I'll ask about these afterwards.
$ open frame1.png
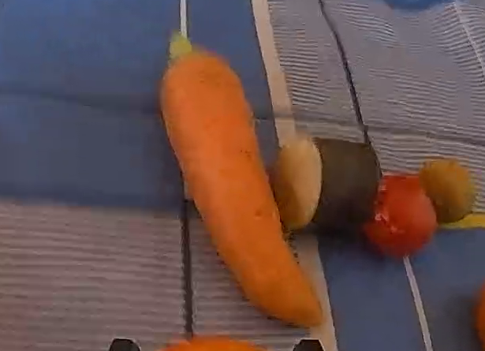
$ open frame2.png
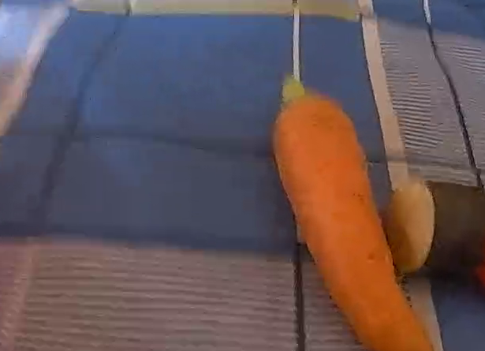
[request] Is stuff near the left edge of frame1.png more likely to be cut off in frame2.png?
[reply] no
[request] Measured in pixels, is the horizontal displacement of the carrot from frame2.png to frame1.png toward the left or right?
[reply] left
